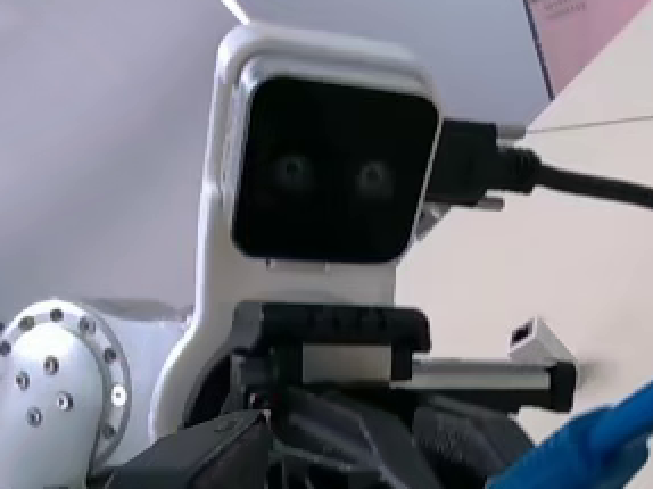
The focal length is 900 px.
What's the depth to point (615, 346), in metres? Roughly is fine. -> 0.39 metres
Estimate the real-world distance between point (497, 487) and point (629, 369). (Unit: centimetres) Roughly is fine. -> 29 centimetres
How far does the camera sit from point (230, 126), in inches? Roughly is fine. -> 7 inches
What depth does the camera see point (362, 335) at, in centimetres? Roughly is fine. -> 18 centimetres
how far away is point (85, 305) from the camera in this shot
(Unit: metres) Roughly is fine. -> 0.28 metres
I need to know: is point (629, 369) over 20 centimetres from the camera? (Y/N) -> Y
